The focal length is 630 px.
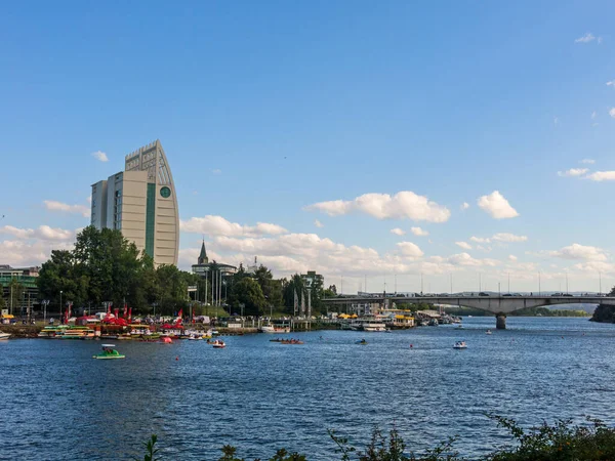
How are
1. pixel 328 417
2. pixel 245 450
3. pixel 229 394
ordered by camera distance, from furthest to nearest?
1. pixel 229 394
2. pixel 328 417
3. pixel 245 450

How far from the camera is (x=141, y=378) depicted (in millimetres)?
79188

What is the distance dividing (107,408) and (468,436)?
106ft

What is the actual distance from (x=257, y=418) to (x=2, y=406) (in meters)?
24.3

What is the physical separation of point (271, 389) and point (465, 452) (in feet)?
106

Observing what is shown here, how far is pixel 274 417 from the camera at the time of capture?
5497cm

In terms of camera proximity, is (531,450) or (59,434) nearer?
(531,450)

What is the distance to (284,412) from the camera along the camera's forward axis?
57562 mm

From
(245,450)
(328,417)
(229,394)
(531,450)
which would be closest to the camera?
(531,450)

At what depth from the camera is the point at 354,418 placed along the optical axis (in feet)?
179

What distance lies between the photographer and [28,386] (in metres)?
69.8

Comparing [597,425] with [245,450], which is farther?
[245,450]

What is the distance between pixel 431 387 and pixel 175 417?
34.1 meters

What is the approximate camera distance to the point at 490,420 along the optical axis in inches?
2174

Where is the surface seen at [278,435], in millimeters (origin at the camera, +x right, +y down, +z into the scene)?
(-2222, 15634, 47875)

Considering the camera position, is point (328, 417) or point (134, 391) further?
point (134, 391)

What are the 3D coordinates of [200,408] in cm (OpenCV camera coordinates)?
(-1005, 1669, 5906)

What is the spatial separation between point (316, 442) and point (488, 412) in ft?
69.7

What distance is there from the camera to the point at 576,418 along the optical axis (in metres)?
56.2

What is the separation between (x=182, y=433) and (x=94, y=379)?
32.8 meters

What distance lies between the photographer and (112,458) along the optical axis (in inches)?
1613

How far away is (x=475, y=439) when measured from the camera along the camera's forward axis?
156 ft

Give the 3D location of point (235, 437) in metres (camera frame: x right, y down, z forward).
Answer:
(-5.40, 15.52, 47.06)
